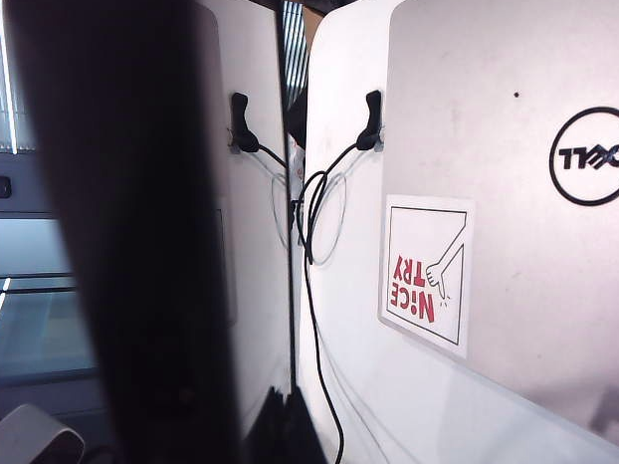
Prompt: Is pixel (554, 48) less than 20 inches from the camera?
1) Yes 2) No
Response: 1)

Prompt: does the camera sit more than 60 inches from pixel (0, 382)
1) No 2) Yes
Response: 2)

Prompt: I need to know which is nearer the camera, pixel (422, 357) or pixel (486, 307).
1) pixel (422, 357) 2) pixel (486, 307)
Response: 2)

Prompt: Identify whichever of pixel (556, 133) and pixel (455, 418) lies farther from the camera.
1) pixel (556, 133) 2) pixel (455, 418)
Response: 2)

